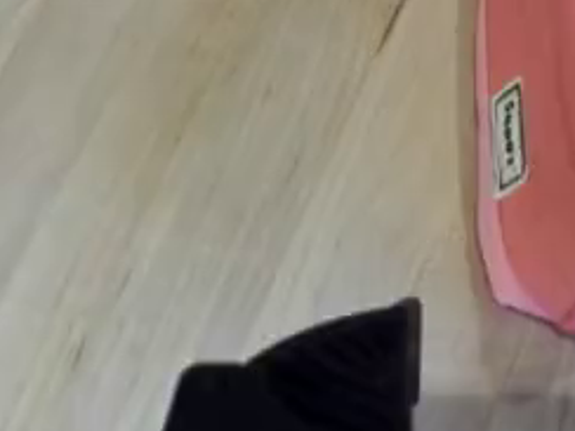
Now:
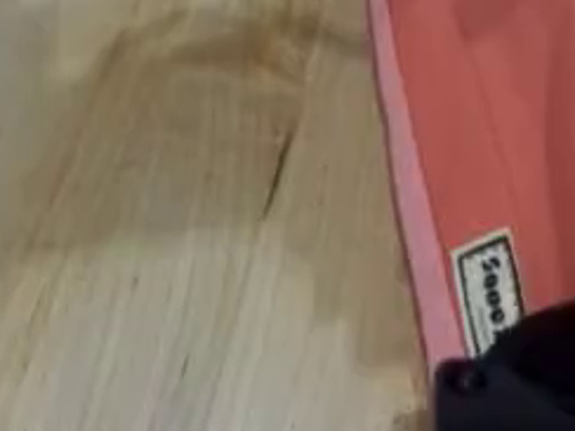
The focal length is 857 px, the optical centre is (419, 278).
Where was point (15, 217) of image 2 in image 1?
[183, 29]
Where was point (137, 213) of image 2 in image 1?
[276, 39]
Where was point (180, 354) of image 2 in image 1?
[293, 152]
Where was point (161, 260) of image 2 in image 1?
[289, 79]
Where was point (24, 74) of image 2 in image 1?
out of view
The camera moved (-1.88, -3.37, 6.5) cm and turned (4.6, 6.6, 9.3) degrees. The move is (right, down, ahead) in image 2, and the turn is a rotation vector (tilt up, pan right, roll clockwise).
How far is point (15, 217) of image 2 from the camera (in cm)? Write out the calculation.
Same point in image 1: (183, 29)
Lens distortion: small
Corrected for the turn = (183, 29) rotated by (-4.6, -6.6, -9.3) degrees = (46, 143)
Parallax in y = 143 − 217 = -74 px
Pixels from centre = 143 − 278 = -135 px
Depth = (focal length × move down − pixels from centre × move ahead) / parallax = (857 × (-3.37) − (-135) × 6.5) / (-74) = (-2888.09 − (-877.5)) / (-74) = -2010.59 / (-74) = 27.2 cm
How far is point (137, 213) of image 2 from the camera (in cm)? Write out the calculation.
Same point in image 1: (276, 39)
Lens distortion: small
Corrected for the turn = (276, 39) rotated by (-4.6, -6.6, -9.3) degrees = (144, 140)
Parallax in y = 140 − 213 = -73 px
Pixels from centre = 140 − 278 = -138 px
Depth = (focal length × move down − pixels from centre × move ahead) / parallax = (857 × (-3.37) − (-138) × 6.5) / (-73) = (-2888.09 − (-897)) / (-73) = -1991.09 / (-73) = 27.3 cm
